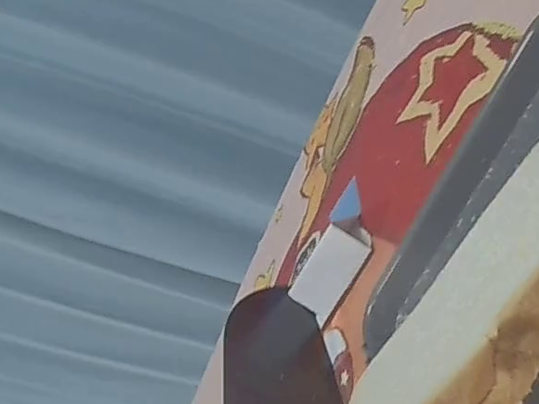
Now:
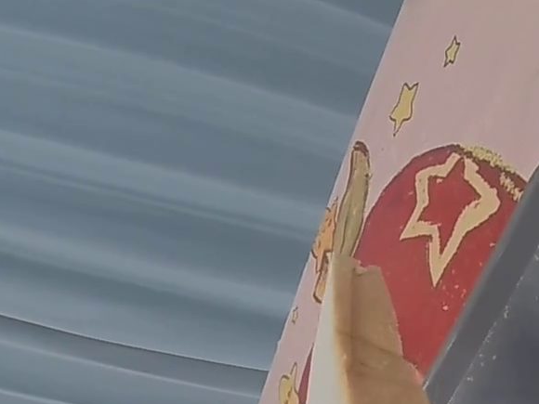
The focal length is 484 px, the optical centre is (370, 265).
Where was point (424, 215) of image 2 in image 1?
[425, 95]
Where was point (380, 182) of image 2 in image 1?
[383, 71]
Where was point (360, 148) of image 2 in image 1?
[366, 42]
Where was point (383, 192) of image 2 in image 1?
[385, 80]
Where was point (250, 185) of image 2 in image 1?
[249, 91]
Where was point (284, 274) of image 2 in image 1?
[269, 185]
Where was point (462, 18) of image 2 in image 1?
out of view
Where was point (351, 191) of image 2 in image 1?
[352, 85]
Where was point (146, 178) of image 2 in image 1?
[143, 74]
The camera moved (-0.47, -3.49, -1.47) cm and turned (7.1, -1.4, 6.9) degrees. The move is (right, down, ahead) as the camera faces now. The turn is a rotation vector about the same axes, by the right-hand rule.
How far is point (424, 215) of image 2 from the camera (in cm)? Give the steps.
In image 1: (425, 95)
Lens distortion: too large to triangulate
Estimated depth: about 27.5 cm
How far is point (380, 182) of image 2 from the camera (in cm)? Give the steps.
In image 1: (383, 71)
Lens distortion: too large to triangulate
Estimated depth: about 35.0 cm
